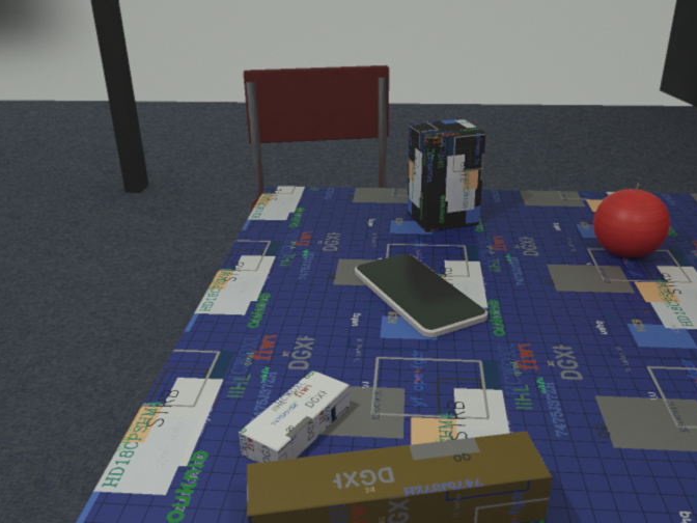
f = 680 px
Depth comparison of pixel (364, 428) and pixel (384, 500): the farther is pixel (364, 428).
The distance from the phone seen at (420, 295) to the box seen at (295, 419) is 226 millimeters.
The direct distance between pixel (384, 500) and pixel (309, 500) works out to 44 millimeters.
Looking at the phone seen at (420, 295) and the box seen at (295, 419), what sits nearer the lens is the box.
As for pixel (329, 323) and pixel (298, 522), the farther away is pixel (329, 323).
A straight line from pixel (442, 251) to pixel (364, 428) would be 310 millimeters long.
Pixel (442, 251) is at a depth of 767 millimeters.
